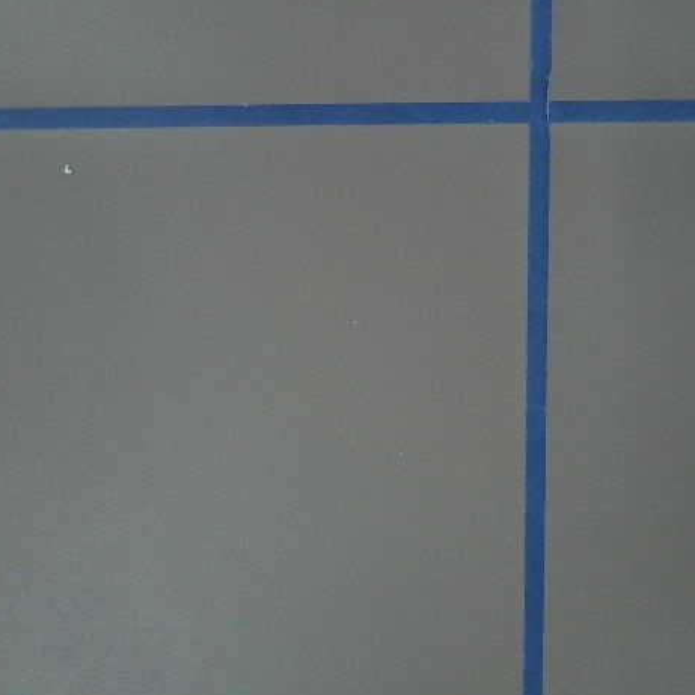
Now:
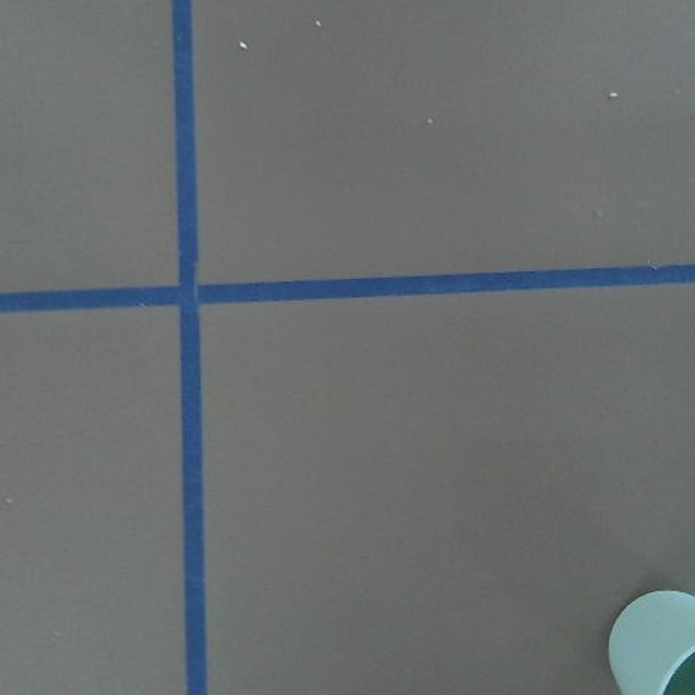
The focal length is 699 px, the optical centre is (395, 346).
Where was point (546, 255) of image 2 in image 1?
out of view
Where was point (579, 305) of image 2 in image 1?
out of view
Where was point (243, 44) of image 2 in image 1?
out of view
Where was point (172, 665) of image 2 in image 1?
[496, 491]
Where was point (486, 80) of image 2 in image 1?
out of view
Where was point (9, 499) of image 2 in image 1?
[340, 322]
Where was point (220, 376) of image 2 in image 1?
[560, 203]
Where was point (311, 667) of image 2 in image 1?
[634, 500]
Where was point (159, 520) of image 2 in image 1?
[489, 350]
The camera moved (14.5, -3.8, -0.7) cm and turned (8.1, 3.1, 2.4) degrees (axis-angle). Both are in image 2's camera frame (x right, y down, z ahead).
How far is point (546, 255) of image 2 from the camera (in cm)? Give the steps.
Match in image 1: out of view, so can't triangulate
Depth ≈ 35.5 cm
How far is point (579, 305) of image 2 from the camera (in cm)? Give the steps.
Match in image 1: out of view, so can't triangulate
Depth ≈ 35.4 cm
